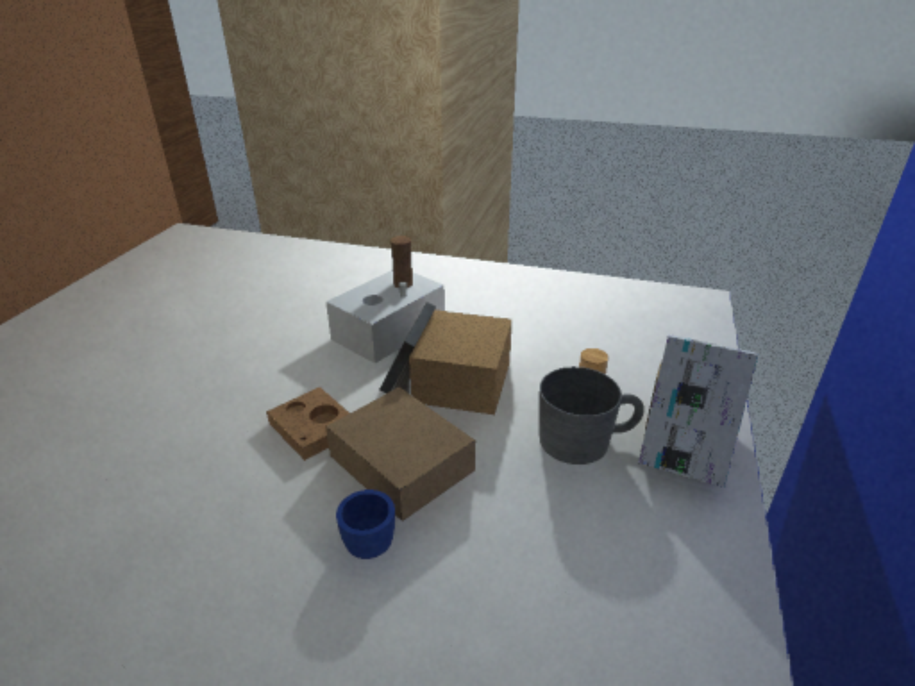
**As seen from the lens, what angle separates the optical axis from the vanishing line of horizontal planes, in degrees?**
33 degrees

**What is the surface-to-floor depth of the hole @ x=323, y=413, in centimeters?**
1.3 cm

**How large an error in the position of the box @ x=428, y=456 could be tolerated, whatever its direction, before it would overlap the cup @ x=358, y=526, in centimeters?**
0.9 cm

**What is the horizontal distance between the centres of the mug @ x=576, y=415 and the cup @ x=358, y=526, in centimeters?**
23.8 cm

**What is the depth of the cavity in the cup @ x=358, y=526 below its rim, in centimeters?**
2.9 cm

